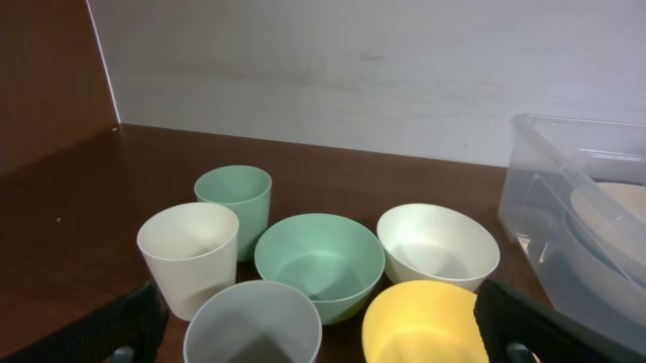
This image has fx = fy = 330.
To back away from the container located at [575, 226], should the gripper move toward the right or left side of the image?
left

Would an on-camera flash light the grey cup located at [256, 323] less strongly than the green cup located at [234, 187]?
no

